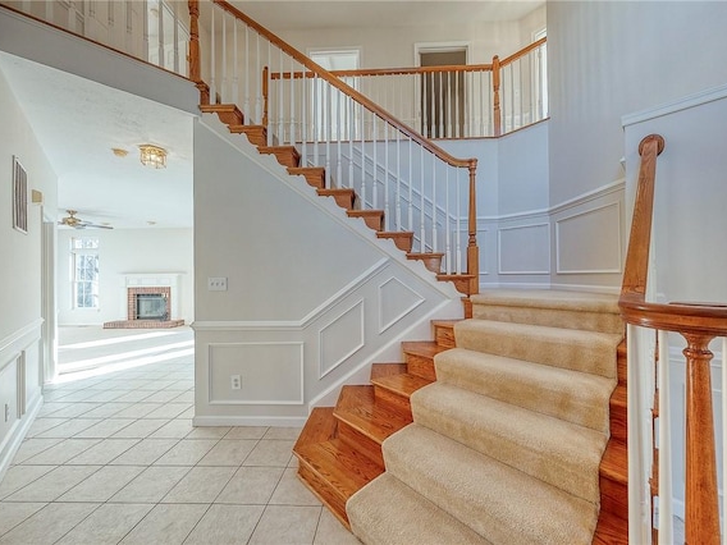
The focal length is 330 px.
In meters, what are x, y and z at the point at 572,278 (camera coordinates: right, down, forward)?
(1.94, 0.05, 2.99)

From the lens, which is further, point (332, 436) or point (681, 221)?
point (332, 436)

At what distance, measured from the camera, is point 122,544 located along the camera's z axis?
1.57 metres

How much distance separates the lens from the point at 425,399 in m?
1.81

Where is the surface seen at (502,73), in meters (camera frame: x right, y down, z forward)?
(1.70, -2.43, 3.97)

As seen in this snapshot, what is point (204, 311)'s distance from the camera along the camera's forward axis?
8.88 feet

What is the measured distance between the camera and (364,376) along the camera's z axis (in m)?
2.69

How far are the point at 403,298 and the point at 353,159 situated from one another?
158 centimetres

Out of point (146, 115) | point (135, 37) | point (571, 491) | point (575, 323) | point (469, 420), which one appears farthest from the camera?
point (135, 37)

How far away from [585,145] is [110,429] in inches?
182

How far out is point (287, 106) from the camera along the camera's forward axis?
469 centimetres

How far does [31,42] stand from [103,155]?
1.58 meters

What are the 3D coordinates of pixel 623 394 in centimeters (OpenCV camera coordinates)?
(114, 53, 140)

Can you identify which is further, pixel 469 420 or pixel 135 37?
pixel 135 37

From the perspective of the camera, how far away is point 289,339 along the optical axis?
2.71m

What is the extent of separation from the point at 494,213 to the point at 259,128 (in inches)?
107

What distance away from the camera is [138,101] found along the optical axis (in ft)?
8.24

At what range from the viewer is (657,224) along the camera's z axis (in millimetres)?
1765

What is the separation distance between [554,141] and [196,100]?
11.0ft

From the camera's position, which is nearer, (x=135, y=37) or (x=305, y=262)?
(x=305, y=262)

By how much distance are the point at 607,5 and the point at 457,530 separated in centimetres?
362

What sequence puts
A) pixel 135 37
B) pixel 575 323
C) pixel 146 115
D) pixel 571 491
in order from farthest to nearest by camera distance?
pixel 135 37
pixel 146 115
pixel 575 323
pixel 571 491

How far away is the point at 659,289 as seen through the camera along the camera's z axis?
175cm
